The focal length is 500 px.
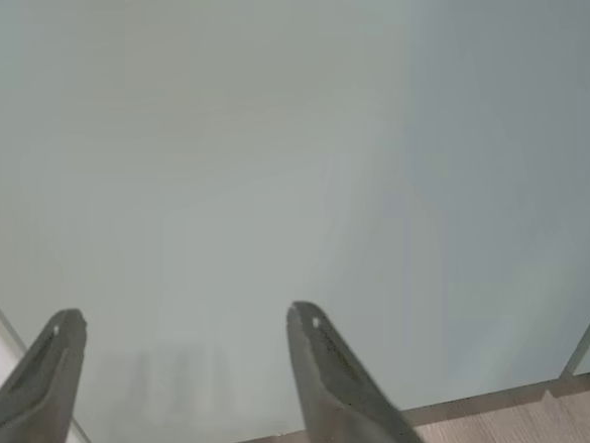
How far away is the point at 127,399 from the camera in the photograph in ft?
1.132

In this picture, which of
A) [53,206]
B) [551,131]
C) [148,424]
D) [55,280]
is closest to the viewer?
[53,206]

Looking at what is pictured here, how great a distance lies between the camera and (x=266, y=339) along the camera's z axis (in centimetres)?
33.9

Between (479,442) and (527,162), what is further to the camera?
(479,442)

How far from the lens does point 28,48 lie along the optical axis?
0.599 feet

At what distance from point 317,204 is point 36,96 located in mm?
150

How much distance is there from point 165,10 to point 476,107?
6.20 inches

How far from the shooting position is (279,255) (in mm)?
292

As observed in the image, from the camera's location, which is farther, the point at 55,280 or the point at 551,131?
the point at 551,131

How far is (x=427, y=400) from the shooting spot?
45.5 cm

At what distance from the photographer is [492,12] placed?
0.778 feet

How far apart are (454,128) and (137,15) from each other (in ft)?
0.536

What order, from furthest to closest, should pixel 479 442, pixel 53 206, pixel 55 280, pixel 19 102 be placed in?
1. pixel 479 442
2. pixel 55 280
3. pixel 53 206
4. pixel 19 102

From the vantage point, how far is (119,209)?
24.1 cm

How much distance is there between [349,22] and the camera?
0.717 ft

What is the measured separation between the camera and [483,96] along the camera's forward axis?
26.3 centimetres

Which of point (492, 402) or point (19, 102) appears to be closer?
point (19, 102)

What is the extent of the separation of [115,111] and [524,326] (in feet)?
1.137

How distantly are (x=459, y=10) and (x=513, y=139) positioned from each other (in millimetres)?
84

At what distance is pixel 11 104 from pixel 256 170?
0.385ft

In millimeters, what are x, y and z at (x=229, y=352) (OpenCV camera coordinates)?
(-46, 92, 339)

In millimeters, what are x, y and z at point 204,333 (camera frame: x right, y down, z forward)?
(-60, 74, 319)

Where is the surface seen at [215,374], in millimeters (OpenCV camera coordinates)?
(-58, 112, 351)
